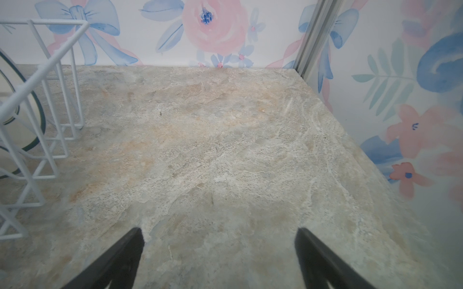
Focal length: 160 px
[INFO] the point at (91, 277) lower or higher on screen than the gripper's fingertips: Lower.
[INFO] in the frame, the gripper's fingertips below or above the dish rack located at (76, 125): Below.
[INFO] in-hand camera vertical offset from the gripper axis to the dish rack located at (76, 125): Up by 0.6 cm.
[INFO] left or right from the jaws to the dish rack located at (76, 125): Left.
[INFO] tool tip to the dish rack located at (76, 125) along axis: 15.9 cm.
